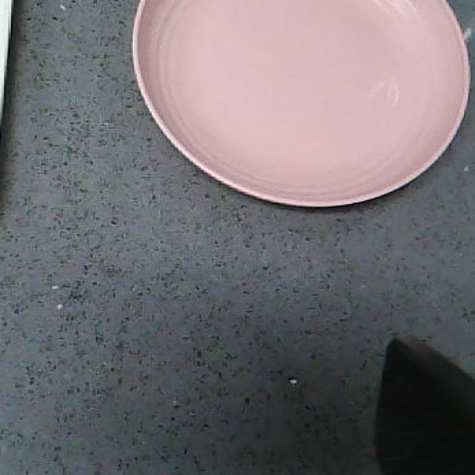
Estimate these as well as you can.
Q1. whats the distance gripper tips -> the pink plate at [303, 60]
Give it in metres. Number only.
A1. 0.339

